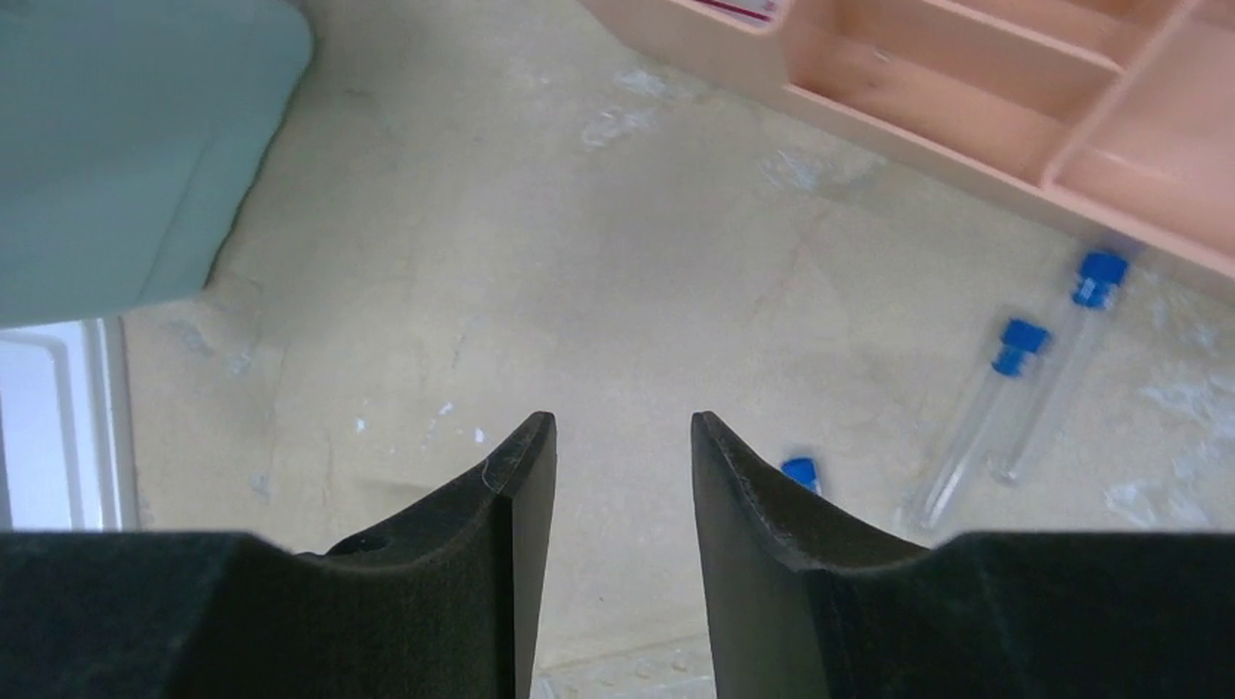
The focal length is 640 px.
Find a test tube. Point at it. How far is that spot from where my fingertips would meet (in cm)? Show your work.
Where the fingertips would meet: at (622, 424), depth ≈ 15.0 cm
Test tube: at (1001, 392), depth ≈ 22.6 cm
Ahead = object depth − fingertip depth = 22.6 − 15.0 = 7.6 cm
Right of the fingertips ≈ 13.5 cm
Down from the fingertips ≈ -0.3 cm
Distance = √(ahead² + right² + down²) = √(7.6² + 13.5² + (-0.3)²) = 15.5 cm
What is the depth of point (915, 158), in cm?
20.9
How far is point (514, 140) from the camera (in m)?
0.28
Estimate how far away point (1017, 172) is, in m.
0.21
